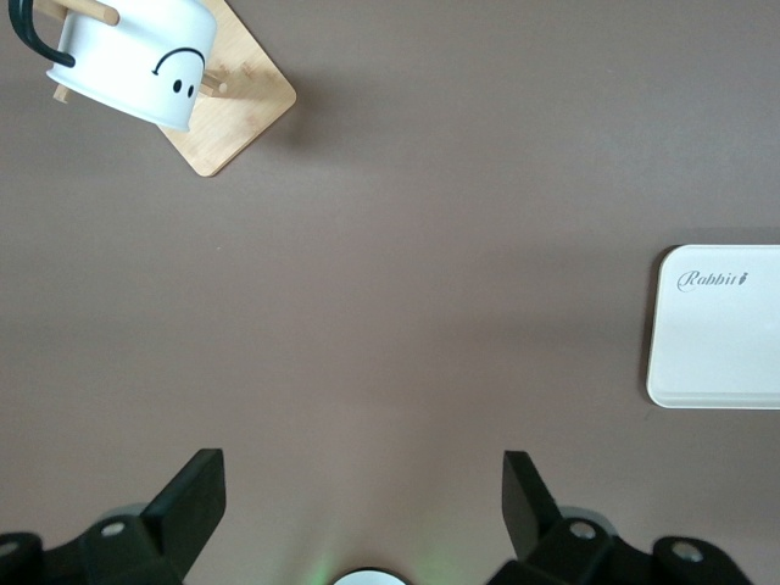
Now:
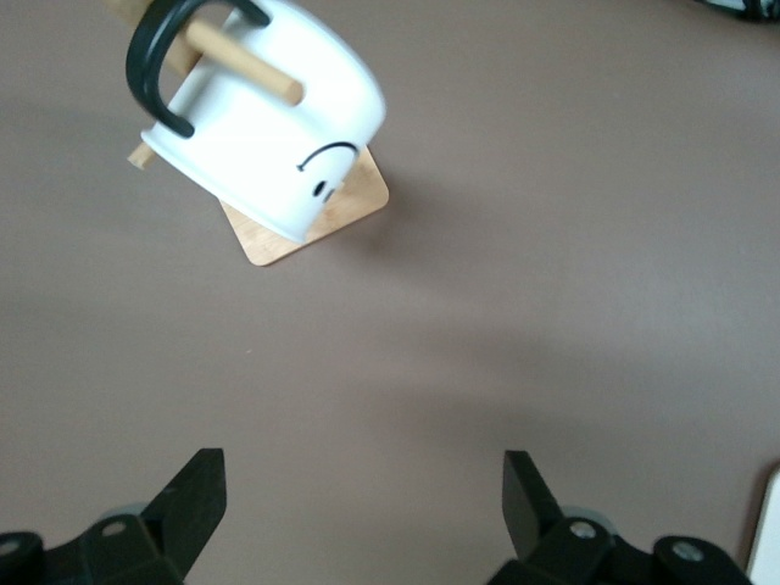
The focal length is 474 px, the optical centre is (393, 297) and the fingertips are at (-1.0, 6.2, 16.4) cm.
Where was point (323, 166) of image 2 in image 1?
[173, 69]
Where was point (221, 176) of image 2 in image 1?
[108, 90]
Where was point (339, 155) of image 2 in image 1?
[183, 58]
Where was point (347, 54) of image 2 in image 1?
out of view
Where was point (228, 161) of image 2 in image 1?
[104, 77]
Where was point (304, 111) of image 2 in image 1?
[137, 29]
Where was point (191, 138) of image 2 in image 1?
[75, 66]
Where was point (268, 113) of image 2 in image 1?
[113, 36]
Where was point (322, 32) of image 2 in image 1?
out of view
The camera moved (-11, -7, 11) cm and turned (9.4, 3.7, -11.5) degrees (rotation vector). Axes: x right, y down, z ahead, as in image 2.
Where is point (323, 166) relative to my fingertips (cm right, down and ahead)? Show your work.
Same point in image 1: (173, 69)
Lens distortion: small
With the camera's turn undone = (173, 69) rotated by (-9.4, -3.7, 11.5) degrees = (193, 114)
Parallax in x = 193 - 323 = -130 px
Pixels from centre = 193 - 393 = -200 px
Depth = (focal length * move right - pixels from centre * move ahead) / parallax = (474 * (-11) - (-200) * 11) / (-130) = (-5214 - (-2200)) / (-130) = -3014 / (-130) = 23.2 cm
Right of the camera = (x - centre x) * depth / focal length = (323 - 393) * 23.2 / 474 = -3.4 cm
Down from the camera = (y - centre y) * depth / focal length = (166 - 297) * 23.2 / 474 = -6.4 cm
From the fingertips = (right, down, depth) - fingertips = (-3.4, -6.4, 23.2) - (-1.0, 6.2, 16.4) = (-2.4, -12.6, 6.8) cm
Between the fingers? no
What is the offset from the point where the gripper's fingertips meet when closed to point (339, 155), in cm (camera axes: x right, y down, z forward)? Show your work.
Same point in image 1: (183, 58)
Lens distortion: small
With the camera's turn undone = (183, 58) rotated by (-9.4, -3.7, 11.5) degrees = (205, 106)
Parallax in x = 205 - 339 = -134 px
Pixels from centre = 205 - 393 = -188 px
Depth = (focal length * move right - pixels from centre * move ahead) / parallax = (474 * (-11) - (-188) * 11) / (-134) = (-5214 - (-2068)) / (-134) = -3146 / (-134) = 23.5 cm
Right of the camera = (x - centre x) * depth / focal length = (339 - 393) * 23.5 / 474 = -2.7 cm
Down from the camera = (y - centre y) * depth / focal length = (155 - 297) * 23.5 / 474 = -7.0 cm
From the fingertips = (right, down, depth) - fingertips = (-2.7, -7.0, 23.5) - (-1.0, 6.2, 16.4) = (-1.7, -13.2, 7.1) cm
Between the fingers? no
